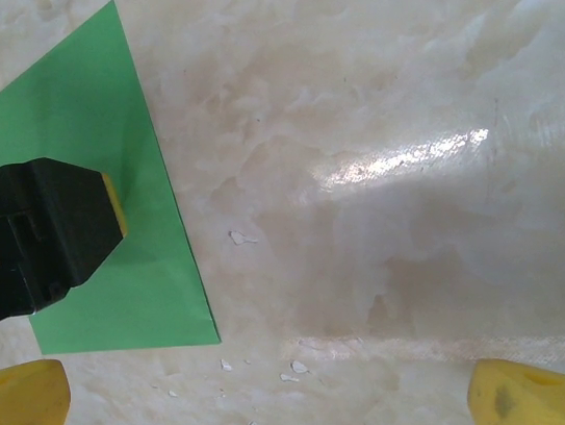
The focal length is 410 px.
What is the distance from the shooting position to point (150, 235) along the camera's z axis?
0.782ft

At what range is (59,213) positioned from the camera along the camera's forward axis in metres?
0.175

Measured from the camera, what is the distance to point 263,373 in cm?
21.8

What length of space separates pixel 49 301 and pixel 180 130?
0.103 m

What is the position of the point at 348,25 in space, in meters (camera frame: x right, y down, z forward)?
(0.026, -0.074, 0.164)

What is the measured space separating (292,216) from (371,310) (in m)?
0.056

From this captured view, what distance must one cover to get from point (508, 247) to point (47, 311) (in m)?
0.316

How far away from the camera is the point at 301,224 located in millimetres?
191

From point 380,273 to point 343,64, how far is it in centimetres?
8.8

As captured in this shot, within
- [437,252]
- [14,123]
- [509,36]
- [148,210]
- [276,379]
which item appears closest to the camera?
[509,36]

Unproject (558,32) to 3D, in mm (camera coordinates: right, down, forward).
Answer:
(88, -57, 135)

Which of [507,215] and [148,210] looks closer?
[507,215]

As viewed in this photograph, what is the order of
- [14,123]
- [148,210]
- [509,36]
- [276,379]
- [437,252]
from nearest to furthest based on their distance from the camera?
[509,36] < [437,252] < [276,379] < [148,210] < [14,123]

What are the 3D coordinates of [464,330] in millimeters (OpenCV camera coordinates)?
(73, 48, 166)

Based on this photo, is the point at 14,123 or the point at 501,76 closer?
the point at 501,76

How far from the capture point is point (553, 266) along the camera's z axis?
147mm

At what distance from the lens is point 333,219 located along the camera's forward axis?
0.183m

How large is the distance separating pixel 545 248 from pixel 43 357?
35.9 cm

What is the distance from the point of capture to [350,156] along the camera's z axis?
6.85 inches

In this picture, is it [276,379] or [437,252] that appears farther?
[276,379]

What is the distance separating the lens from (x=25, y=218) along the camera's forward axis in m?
0.167

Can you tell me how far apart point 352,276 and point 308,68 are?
0.302 ft

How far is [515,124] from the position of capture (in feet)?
0.474
